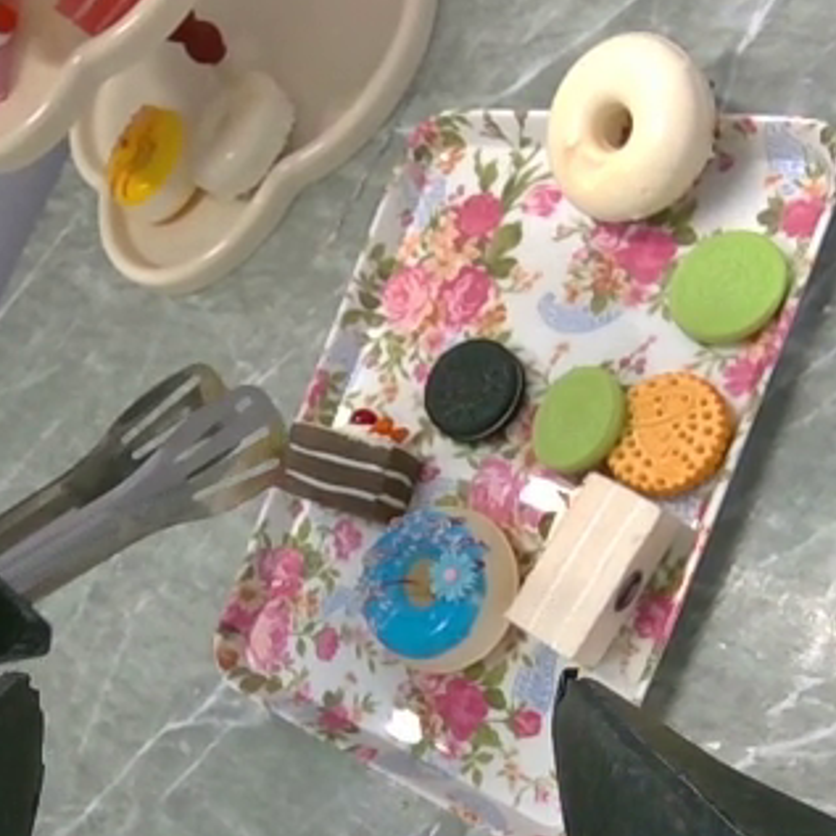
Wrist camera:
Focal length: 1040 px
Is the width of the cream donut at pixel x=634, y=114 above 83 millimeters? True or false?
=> false
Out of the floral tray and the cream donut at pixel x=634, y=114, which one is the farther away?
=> the floral tray
